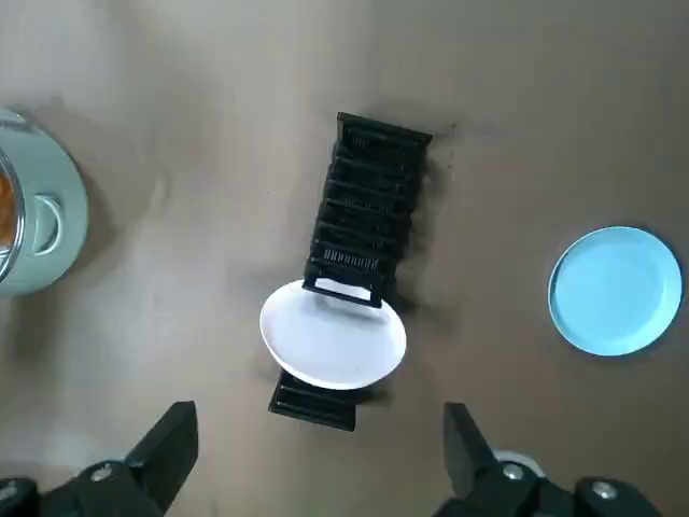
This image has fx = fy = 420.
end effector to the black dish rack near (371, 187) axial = 0.419 m
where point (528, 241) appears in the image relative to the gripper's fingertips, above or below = above
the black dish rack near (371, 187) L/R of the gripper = right
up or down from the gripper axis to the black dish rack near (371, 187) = up
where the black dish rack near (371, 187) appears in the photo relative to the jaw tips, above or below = above
